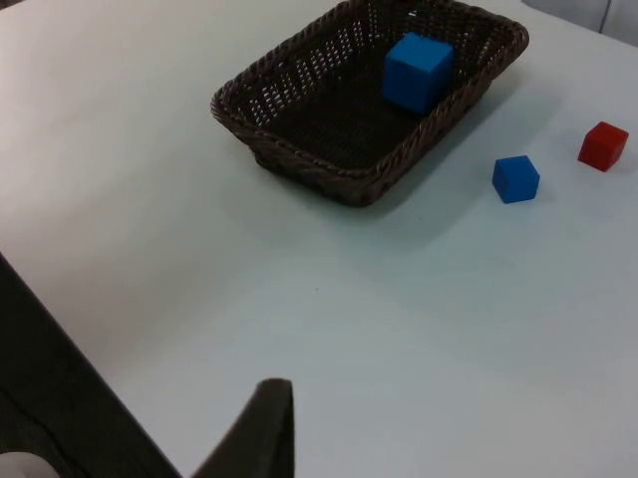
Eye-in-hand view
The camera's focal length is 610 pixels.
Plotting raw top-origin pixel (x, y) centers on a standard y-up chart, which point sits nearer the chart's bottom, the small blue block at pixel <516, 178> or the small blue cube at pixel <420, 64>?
the small blue cube

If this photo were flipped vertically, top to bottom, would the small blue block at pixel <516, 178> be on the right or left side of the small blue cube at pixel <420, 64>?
right

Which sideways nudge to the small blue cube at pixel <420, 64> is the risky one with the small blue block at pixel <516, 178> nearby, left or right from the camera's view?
right

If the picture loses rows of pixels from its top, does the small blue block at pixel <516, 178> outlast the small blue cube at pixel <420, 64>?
yes

